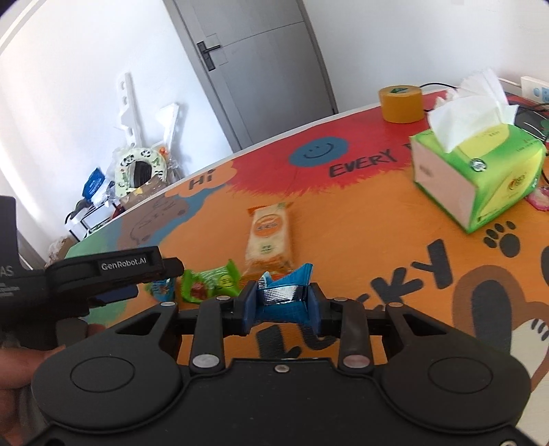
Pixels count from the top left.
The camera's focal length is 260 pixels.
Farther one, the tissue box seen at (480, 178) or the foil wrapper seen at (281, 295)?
the tissue box
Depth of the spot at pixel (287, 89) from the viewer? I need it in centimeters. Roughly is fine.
166 centimeters
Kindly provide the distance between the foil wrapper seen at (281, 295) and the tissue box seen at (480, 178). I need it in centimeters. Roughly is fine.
17 centimeters
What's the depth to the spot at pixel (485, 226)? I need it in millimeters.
181 millimeters
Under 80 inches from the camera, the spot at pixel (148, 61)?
yes
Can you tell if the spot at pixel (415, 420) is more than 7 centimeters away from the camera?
no
